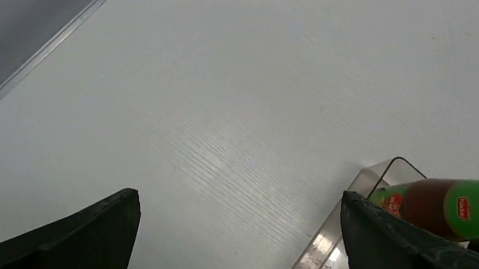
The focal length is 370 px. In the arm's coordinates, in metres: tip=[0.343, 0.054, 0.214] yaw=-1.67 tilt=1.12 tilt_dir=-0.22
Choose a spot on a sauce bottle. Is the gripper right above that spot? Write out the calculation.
Sauce bottle: at (455, 209)
Where the gripper would land: (194, 220)
Offset right in the picture ≈ 0.161 m
Offset up in the picture ≈ 0.003 m
Picture right, in the arm's axes = (cos(yaw), sin(yaw)) = (cos(-1.67), sin(-1.67)) = (-0.099, -0.995)
Picture up, in the arm's axes = (-sin(yaw), cos(yaw)) = (0.995, -0.099)
Move = offset right × picture right + offset up × picture up = 0.161 × (-0.099, -0.995) + 0.003 × (0.995, -0.099) = (-0.013, -0.160) m
Goal = tip + move = (0.343, 0.054) + (-0.013, -0.160) = (0.330, -0.106) m
Distance to move = √((-0.013)² + (-0.160)²) = 0.161 m
Lined up (within 0.02 m)? 0.161 ≥ 0.02, so no
